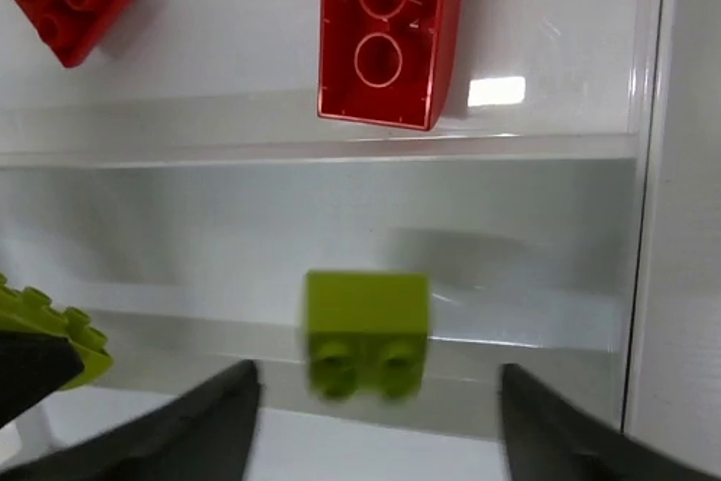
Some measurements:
Where in the image can you see a loose lime brick?
Answer:
367,329
